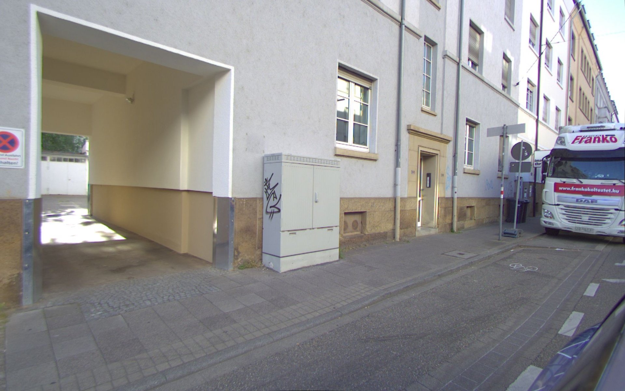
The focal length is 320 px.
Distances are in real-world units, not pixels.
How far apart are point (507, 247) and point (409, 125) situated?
3849 millimetres

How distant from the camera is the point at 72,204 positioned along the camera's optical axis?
645 inches

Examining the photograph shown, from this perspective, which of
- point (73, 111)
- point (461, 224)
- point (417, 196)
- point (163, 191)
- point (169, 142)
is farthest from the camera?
point (73, 111)

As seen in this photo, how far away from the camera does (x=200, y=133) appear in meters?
5.85

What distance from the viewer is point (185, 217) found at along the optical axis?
20.9 feet

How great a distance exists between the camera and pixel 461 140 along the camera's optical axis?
11.0 m

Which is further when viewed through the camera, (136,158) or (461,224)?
(461,224)

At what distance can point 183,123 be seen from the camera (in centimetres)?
619

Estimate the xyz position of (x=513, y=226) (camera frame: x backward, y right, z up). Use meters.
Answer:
(-12.43, 7.88, -1.28)

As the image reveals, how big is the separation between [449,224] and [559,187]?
12.4 ft

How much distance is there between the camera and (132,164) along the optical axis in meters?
8.50

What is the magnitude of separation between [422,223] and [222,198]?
7222mm

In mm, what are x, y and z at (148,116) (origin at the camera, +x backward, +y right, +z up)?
(-7560, -3739, 1688)

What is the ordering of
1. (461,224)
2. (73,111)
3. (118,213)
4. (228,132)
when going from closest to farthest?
(228,132) < (118,213) < (461,224) < (73,111)

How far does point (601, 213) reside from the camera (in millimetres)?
9818

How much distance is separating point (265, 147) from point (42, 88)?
2968 mm

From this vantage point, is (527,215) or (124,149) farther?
(527,215)

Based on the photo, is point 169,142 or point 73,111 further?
point 73,111

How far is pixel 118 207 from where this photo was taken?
32.3 feet

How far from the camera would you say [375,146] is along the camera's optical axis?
7.75 meters

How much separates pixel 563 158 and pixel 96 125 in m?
16.3

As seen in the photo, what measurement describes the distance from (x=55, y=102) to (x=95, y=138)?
1814mm

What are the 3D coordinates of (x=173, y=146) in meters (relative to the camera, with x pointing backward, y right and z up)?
(-6.44, -2.69, 0.86)
